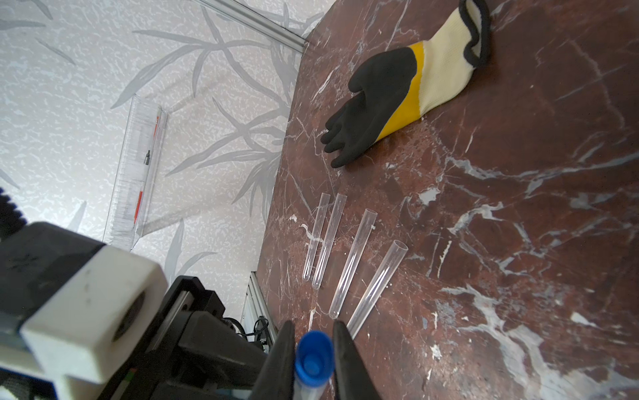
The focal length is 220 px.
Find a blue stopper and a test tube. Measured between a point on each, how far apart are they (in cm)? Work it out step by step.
Blue stopper: at (314, 356), depth ≈ 8.2 cm
Test tube: at (369, 217), depth ≈ 28.0 cm
Gap in the image plane ≈ 7.8 cm
Depth gap = 28.0 - 8.2 = 19.8 cm
Distance = √(gap in the image plane² + depth gap²) = √(7.8² + 19.8²) = 21.3 cm
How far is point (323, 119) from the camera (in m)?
0.46
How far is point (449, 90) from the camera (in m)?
0.21
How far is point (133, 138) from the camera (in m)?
0.52
